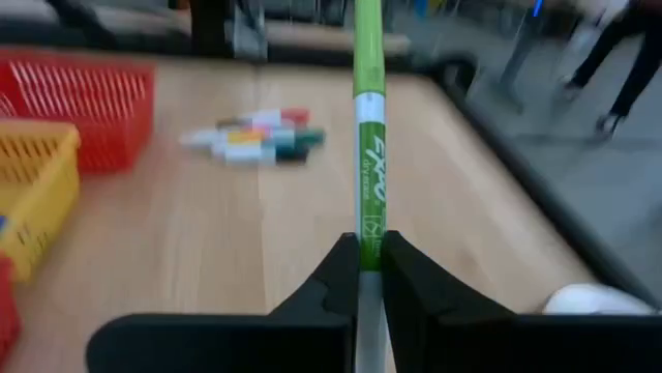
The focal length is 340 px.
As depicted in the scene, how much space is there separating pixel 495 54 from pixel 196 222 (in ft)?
12.121

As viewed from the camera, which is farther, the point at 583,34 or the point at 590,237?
the point at 583,34

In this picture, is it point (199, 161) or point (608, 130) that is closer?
point (199, 161)

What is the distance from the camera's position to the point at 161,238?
25.6 cm

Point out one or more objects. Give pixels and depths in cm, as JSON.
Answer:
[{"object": "green-capped white marker", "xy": [368, 155], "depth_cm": 9.9}]

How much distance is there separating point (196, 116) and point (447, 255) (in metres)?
0.304

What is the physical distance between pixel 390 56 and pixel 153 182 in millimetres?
427

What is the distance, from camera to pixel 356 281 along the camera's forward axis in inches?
2.84

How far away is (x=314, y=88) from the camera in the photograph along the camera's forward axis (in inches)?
18.53

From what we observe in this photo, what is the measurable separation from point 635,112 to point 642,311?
3543mm

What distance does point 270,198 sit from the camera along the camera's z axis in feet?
1.000

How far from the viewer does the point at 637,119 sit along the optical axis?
268.8 centimetres

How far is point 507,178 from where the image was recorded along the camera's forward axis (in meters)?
0.386

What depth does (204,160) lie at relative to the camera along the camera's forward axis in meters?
0.328

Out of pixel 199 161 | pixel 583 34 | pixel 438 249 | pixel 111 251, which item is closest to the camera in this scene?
pixel 111 251

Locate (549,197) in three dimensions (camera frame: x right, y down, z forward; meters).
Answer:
(0.228, 0.009, 0.351)

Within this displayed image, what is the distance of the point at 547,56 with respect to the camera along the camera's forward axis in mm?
3390

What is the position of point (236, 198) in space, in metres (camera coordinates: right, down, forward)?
(-0.088, 0.009, 0.298)
